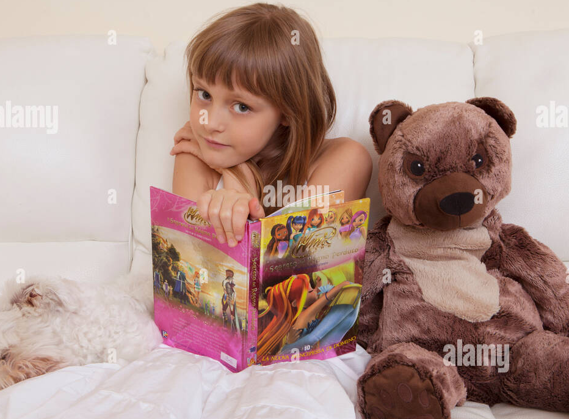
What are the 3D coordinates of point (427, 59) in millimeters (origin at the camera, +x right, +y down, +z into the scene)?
(294, -307, 1174)

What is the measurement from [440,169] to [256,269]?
33cm

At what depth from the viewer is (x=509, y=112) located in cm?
93

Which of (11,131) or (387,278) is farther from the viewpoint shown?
(11,131)

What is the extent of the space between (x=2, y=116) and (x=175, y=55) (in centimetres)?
37

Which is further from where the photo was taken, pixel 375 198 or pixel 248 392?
pixel 375 198

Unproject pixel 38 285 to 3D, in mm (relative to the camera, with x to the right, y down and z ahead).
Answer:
(-372, 116, 867)

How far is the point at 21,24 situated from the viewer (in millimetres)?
1509

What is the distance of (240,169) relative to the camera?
107cm

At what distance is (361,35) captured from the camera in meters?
1.44

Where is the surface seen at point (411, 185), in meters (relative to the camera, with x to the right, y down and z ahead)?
(0.20, -0.04, 0.89)

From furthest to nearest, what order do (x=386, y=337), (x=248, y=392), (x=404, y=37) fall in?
(x=404, y=37)
(x=386, y=337)
(x=248, y=392)

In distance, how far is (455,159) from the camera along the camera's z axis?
34.4 inches

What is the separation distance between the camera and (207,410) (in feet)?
2.43

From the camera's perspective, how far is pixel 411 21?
1436 mm

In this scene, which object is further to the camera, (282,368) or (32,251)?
(32,251)

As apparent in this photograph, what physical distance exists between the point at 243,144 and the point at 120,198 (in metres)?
0.35

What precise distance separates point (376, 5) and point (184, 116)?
58 cm

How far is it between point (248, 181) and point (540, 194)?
0.56m

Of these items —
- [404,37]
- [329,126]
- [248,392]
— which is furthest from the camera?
[404,37]

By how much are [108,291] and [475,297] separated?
589mm

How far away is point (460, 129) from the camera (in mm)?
883

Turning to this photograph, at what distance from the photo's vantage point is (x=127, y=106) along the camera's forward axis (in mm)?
1228
